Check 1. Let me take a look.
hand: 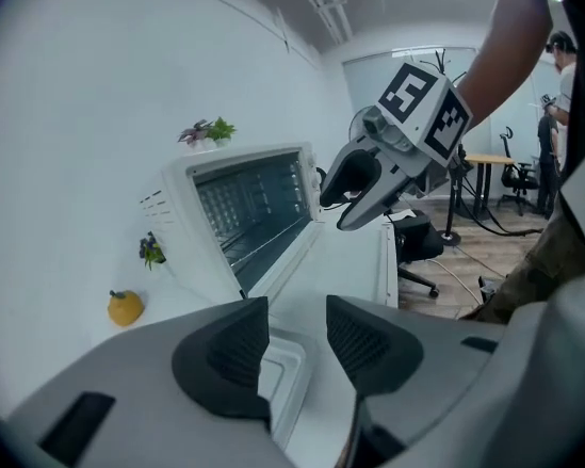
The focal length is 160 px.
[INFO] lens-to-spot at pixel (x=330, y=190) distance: 20.8 centimetres
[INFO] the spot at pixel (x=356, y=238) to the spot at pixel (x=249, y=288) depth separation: 9.8 centimetres
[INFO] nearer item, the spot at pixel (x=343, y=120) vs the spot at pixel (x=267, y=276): The spot at pixel (x=267, y=276)
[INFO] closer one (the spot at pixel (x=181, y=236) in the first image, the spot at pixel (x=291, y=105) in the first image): The spot at pixel (x=181, y=236) in the first image
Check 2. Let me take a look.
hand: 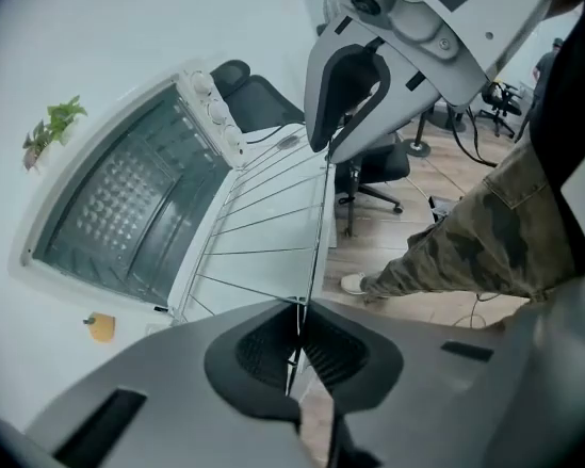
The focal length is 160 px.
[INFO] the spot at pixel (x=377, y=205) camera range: 105.6 centimetres
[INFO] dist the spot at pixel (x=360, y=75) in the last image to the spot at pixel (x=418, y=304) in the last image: 106.4 centimetres
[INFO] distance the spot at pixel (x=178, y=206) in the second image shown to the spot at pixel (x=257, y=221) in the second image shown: 25.1 centimetres
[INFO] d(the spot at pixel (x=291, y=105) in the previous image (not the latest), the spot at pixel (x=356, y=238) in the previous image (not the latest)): 127.7 centimetres
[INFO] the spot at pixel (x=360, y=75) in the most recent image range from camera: 9.2 centimetres
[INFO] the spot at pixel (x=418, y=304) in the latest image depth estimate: 73.9 centimetres
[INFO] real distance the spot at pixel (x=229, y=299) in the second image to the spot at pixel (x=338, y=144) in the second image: 24.8 centimetres
